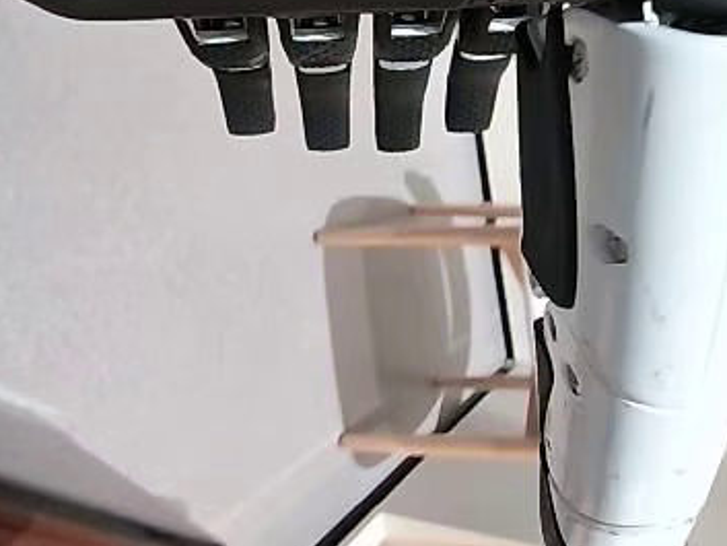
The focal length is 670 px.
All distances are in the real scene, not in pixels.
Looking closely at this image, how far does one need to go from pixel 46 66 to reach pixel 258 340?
461mm

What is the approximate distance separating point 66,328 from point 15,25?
324mm

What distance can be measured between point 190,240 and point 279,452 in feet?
1.138

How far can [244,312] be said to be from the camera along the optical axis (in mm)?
944

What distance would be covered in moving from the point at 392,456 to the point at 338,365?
231mm

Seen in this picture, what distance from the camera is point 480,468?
3.888ft

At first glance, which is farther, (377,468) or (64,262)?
(377,468)

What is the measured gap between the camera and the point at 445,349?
4.649 ft

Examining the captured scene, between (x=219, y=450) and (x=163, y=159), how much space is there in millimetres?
387

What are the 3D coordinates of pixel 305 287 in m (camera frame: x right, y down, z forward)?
(-0.091, 0.021, 1.056)

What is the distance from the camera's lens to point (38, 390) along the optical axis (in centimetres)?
70.3

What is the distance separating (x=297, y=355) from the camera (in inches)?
40.83

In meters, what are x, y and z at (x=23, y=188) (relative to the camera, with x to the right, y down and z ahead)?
(-0.352, -0.088, 0.681)

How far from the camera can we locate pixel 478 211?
1328 mm

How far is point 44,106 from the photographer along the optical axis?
2.281 feet

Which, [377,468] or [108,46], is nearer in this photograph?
[108,46]

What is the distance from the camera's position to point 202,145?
2.874ft

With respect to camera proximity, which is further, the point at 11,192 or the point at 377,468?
the point at 377,468

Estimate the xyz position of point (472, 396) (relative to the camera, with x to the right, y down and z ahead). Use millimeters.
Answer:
(233, 260, 1467)

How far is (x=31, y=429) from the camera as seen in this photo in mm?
700

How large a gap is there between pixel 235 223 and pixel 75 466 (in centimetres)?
35.8
